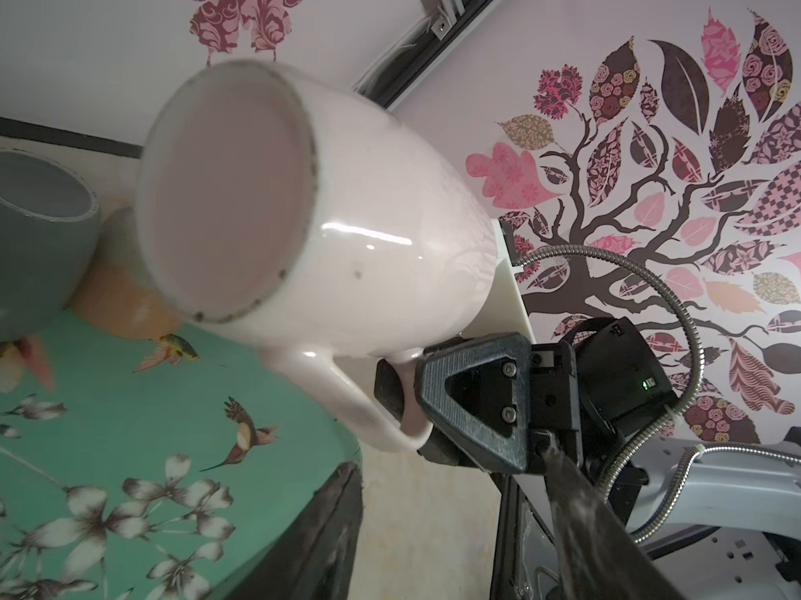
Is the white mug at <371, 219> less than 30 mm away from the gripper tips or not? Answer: no
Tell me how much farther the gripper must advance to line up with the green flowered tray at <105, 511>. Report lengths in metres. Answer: 0.078 m in the pointing direction.
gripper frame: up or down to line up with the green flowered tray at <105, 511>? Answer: The gripper should go down.
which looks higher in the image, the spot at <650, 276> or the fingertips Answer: In the image, the spot at <650, 276> appears higher than the fingertips.
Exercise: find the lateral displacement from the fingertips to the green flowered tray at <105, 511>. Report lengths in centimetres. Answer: About 23.2 cm left, I think.
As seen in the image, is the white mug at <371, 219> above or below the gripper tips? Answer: The white mug at <371, 219> appears above the gripper tips in the image.
